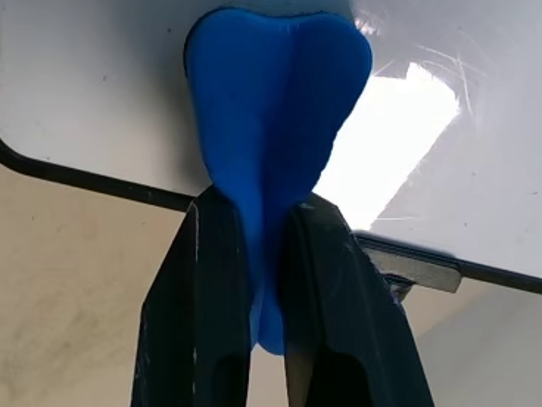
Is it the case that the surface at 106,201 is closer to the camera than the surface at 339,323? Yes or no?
No
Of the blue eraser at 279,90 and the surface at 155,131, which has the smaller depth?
The blue eraser at 279,90
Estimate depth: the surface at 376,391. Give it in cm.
About 7.8 cm
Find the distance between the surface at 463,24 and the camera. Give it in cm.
About 11.7 cm
